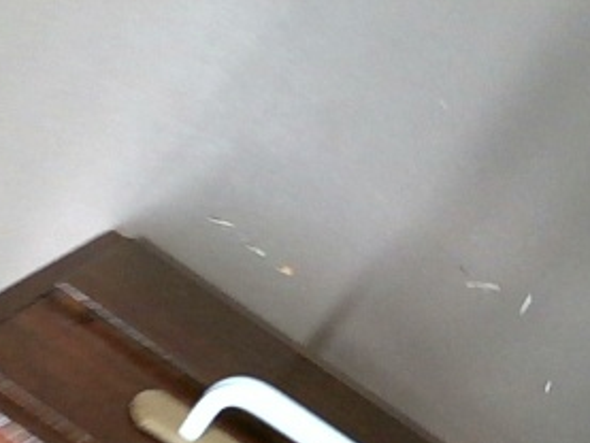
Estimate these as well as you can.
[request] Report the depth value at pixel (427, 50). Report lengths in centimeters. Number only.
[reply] 42.5
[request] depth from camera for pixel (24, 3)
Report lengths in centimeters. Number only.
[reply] 44.1
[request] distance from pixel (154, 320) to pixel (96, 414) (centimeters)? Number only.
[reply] 9.3
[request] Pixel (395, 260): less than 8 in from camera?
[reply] no
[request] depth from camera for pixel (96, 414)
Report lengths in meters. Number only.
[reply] 0.282
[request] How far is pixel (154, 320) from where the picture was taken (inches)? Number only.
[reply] 14.6
